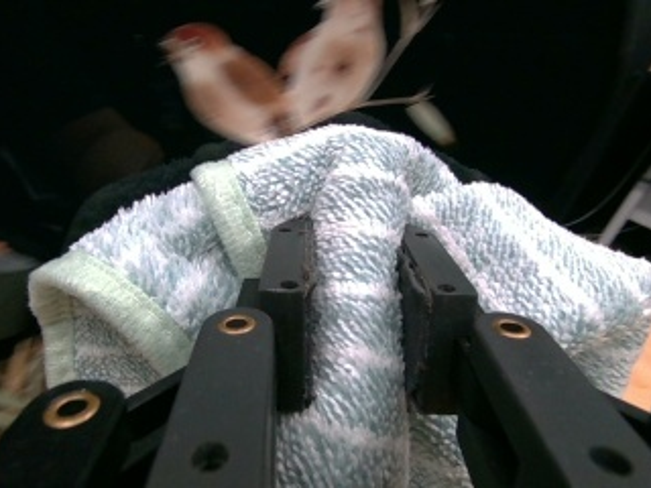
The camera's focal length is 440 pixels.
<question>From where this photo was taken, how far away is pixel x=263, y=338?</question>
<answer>6.6 cm</answer>
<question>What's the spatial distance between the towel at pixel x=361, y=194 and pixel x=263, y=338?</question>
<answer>4.2 cm</answer>
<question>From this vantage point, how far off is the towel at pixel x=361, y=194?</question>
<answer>9.6 cm</answer>
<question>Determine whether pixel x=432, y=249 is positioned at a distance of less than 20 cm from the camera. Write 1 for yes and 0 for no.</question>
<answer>1</answer>
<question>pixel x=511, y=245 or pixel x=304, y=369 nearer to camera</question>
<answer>pixel x=304, y=369</answer>
